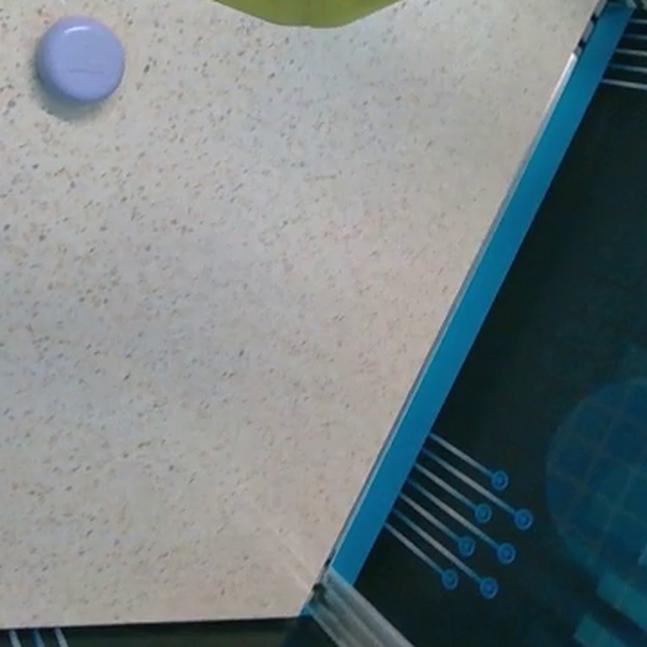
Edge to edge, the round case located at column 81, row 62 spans 4.8cm.
